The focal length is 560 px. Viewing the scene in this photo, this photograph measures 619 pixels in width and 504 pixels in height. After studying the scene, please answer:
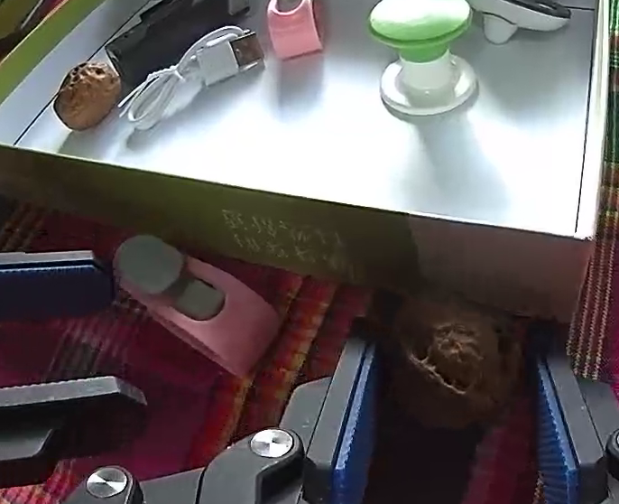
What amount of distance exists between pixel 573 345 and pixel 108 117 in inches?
7.65

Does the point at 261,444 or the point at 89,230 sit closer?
the point at 261,444

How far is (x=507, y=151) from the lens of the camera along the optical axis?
156 mm

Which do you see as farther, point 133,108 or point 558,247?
point 133,108

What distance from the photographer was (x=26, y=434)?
0.312ft

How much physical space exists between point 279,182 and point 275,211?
48 millimetres

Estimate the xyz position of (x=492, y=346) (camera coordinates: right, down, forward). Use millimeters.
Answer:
(35, 19, 103)

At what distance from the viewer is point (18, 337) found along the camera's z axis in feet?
0.555

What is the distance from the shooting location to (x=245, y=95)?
20.4 centimetres

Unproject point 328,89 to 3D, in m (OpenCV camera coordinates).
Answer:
(0.006, -0.057, 0.193)

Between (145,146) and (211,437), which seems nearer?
(211,437)

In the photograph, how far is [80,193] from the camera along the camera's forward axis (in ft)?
0.548

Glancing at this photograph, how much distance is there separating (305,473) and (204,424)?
0.204 ft

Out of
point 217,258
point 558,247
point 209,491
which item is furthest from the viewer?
point 217,258

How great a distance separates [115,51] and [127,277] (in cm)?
12.0

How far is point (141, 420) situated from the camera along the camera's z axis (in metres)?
0.109

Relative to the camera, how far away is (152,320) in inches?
6.22

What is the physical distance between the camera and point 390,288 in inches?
5.39

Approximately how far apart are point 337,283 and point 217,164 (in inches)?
2.64

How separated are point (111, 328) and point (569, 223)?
5.32 inches

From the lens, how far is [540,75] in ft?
0.560

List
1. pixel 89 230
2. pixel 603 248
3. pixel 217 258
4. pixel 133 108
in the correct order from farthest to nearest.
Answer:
pixel 133 108 > pixel 89 230 > pixel 217 258 > pixel 603 248

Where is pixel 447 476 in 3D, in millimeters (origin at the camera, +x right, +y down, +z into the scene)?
(28, 50, 112)
